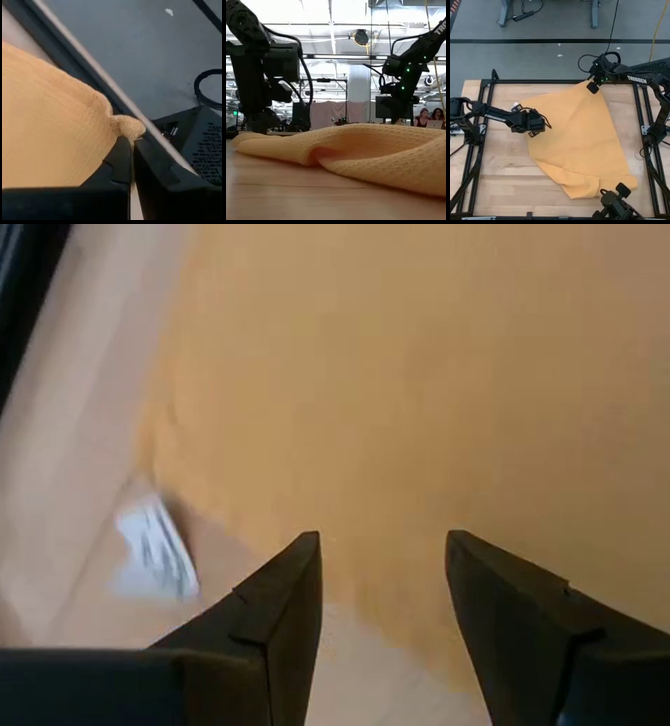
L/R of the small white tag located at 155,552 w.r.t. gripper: left
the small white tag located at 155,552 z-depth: 180 mm
